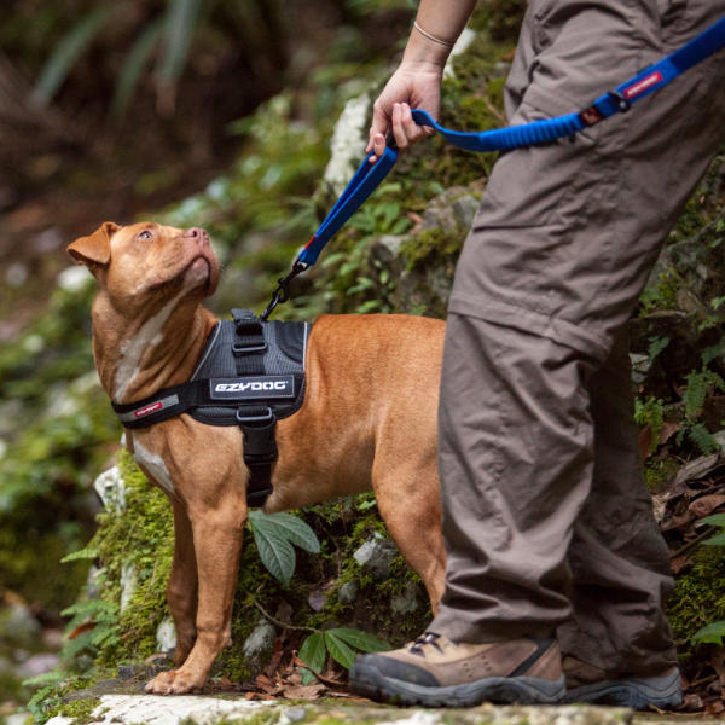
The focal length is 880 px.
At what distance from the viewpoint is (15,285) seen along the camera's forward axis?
11312mm

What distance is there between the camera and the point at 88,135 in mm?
13125

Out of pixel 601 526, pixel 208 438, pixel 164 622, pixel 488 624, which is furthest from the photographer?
pixel 164 622

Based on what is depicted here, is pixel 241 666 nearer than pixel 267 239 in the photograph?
Yes

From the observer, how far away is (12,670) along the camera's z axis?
223 inches

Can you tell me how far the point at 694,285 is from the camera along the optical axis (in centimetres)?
418

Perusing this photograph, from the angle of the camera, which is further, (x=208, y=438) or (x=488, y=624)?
(x=208, y=438)

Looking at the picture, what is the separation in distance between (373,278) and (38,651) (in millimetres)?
3431

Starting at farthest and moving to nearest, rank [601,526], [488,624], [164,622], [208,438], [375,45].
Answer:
[375,45]
[164,622]
[208,438]
[601,526]
[488,624]

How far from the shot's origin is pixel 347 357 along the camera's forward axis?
130 inches

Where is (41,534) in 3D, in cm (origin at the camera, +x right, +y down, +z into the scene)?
(-244, 131, 671)

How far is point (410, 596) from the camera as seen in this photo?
12.0ft

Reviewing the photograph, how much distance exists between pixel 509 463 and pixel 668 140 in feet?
3.12

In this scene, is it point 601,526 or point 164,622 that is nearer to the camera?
point 601,526

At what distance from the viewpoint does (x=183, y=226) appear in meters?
7.68

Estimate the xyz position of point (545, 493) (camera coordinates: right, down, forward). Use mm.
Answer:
(474, 340, 2289)

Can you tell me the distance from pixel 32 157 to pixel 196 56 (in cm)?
302

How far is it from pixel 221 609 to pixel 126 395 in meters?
0.88

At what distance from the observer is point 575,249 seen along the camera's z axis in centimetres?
232

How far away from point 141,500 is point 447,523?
2.66 metres

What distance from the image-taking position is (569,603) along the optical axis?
2350mm

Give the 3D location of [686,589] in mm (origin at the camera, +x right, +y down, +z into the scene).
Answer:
(1223, 854, 3330)

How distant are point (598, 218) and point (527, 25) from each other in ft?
2.26
